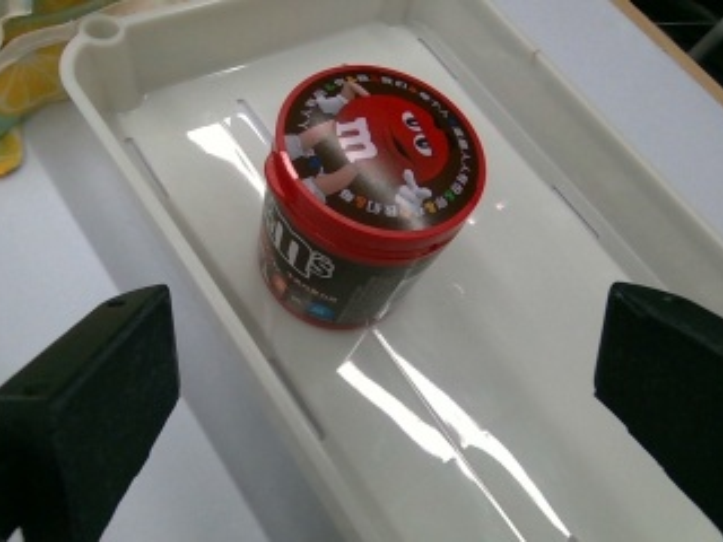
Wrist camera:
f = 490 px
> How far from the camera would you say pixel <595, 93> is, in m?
It's roughly 0.315 m from the lens.
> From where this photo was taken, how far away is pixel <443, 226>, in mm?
137 mm, roughly.
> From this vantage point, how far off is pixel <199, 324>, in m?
About 0.185 m from the camera.
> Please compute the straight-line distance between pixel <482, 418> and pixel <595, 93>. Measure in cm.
Best guess: 23.0 cm.
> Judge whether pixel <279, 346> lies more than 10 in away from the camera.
No.
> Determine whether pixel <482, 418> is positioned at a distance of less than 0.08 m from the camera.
No.
